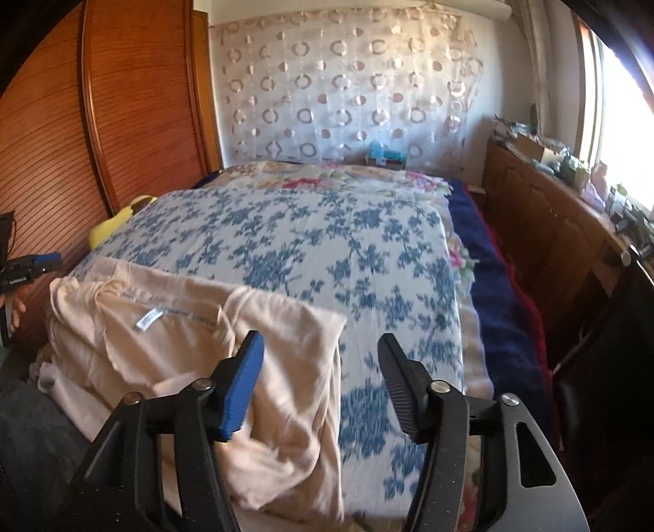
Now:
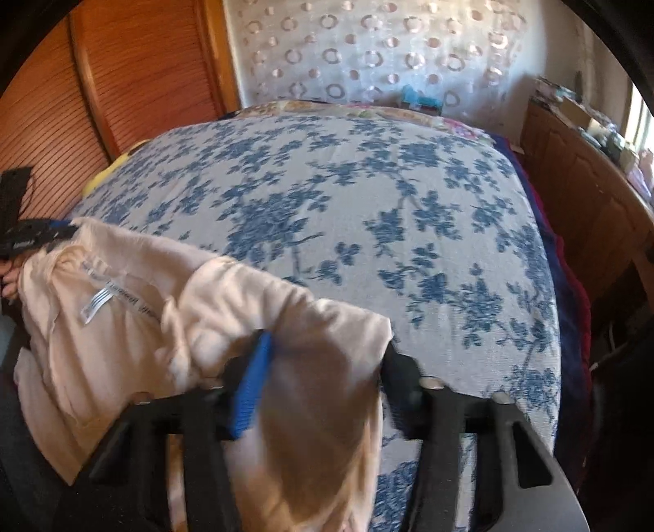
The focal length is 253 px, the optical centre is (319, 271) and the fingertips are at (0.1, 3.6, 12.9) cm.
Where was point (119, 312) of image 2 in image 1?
[171, 323]
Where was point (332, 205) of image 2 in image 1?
[306, 258]
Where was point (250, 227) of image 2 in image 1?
[256, 273]
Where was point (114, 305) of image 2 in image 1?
[164, 319]
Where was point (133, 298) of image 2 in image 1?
[184, 313]
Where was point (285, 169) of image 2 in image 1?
[275, 234]
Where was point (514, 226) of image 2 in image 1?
[429, 261]
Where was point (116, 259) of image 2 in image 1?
[158, 290]
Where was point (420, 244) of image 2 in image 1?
[360, 278]
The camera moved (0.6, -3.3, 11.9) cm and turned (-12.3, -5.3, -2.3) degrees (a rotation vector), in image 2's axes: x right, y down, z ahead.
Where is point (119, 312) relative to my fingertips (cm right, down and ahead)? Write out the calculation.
Match in image 1: (171, 323)
Lens distortion: too large to triangulate
Depth ~ 13.6 cm
Right of the camera ~ -14.2 cm
Down from the camera ~ 2.9 cm
Offset = (right, down, depth) - fingertips = (-14.2, 2.9, 13.6) - (0.1, 3.6, 12.9) = (-14.3, -0.7, 0.7) cm
Would the fingertips close on that exact spot? no
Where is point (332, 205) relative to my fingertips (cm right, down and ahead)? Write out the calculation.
Match in image 1: (306, 258)
Lens distortion: small
Corrected for the turn = (306, 258) rotated by (12.3, 5.3, 2.3) degrees = (331, 202)
Shift in y = 202 - 205 = -3 px, too small to triangulate
Depth ~ 19.5 cm
Right of the camera = (x - centre x) * depth / focal length = (332 - 319) * 19.5 / 253 = 1.0 cm
Down from the camera = (y - centre y) * depth / focal length = (205 - 271) * 19.5 / 253 = -5.1 cm
Offset = (right, down, depth) - fingertips = (1.0, -5.1, 19.5) - (0.1, 3.6, 12.9) = (0.9, -8.7, 6.6) cm
Would the fingertips close on that exact spot? no
